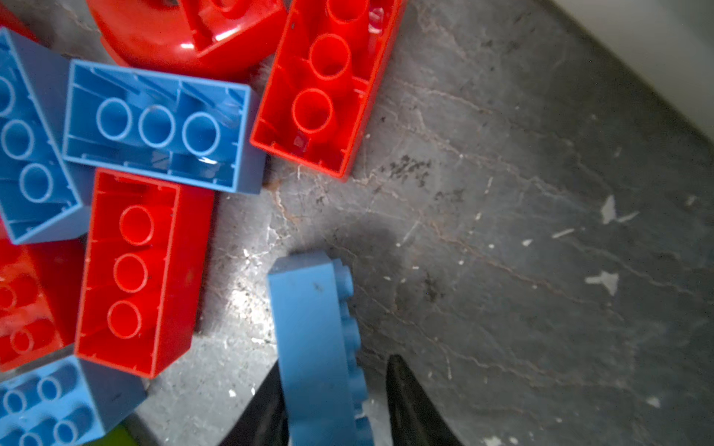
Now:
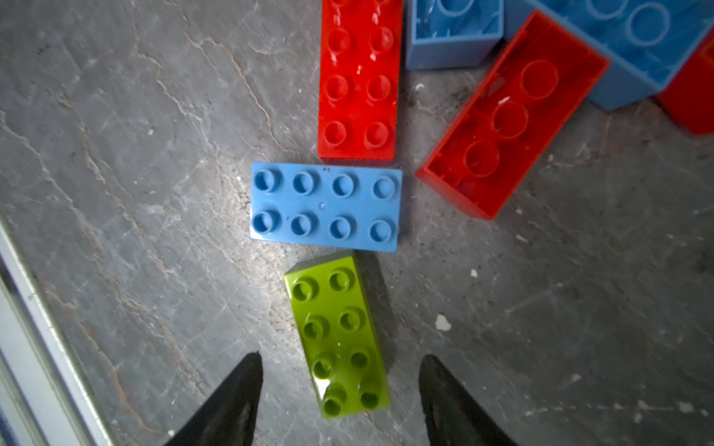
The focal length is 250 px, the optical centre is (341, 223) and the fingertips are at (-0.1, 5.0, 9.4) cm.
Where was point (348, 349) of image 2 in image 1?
out of view
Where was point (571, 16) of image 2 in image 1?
[130, 159]
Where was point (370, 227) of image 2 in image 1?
[56, 431]
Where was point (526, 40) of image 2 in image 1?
[104, 196]
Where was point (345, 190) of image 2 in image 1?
[23, 401]
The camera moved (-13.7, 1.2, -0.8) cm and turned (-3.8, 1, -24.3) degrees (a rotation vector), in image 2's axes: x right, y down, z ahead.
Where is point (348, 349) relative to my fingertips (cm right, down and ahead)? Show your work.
Same point in image 1: out of view, so can't triangulate
Depth by eye ≈ 10.7 cm
Right of the camera ≈ 0.3 cm
Down from the camera ≈ 5.1 cm
Offset = (right, down, depth) - fingertips = (0.3, 5.1, 10.7) - (-0.1, 5.0, 9.4) = (0.4, 0.1, 1.3) cm
Between the fingers? maybe
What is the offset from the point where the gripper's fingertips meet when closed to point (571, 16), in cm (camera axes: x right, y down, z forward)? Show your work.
Same point in image 1: (130, 159)
Lens distortion: small
Corrected for the turn = (130, 159) rotated by (3.8, -1, 24.3) degrees = (167, 54)
Parallax in x = 167 - 571 = -404 px
Pixels from centre = 167 - 341 = -174 px
Depth = (focal length * move right - pixels from centre * move ahead) / parallax = (250 * (-13.7) - (-174) * (-0.8)) / (-404) = (-3425 - 139.2) / (-404) = -3564.2 / (-404) = 8.8 cm
Right of the camera ≈ 8.1 cm
Down from the camera ≈ -6.8 cm
Offset = (right, down, depth) - fingertips = (8.1, -6.8, 8.8) - (-0.1, 5.0, 9.4) = (8.2, -11.8, -0.6) cm
Between the fingers? no
